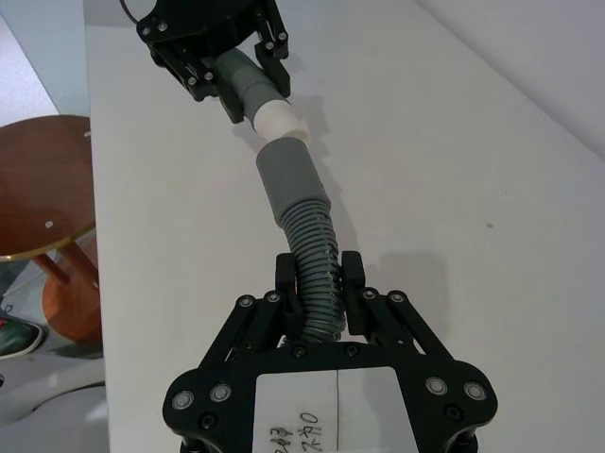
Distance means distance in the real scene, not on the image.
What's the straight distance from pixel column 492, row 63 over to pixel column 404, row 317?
413 millimetres
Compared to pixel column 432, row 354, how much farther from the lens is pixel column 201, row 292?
173 millimetres
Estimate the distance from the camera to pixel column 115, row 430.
242 millimetres
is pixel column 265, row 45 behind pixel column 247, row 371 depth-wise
yes
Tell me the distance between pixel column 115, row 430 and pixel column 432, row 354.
225 millimetres
